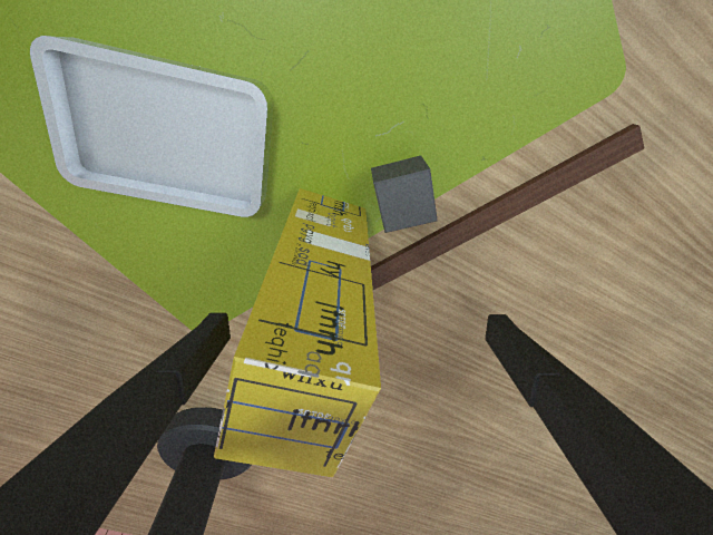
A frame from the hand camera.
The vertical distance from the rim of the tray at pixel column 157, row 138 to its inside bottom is 0.4 inches.
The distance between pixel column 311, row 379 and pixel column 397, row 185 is 4.7 inches.
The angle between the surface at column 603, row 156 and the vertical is 90 deg.
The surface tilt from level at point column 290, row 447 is 0 deg.
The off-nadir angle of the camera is 31 deg.
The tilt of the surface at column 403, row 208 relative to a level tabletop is 0 deg.
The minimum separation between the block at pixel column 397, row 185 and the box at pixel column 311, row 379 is 0.4 inches.
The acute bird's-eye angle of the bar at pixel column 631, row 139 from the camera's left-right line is 33 deg.
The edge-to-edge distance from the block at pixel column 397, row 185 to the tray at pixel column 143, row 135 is 2.4 inches.
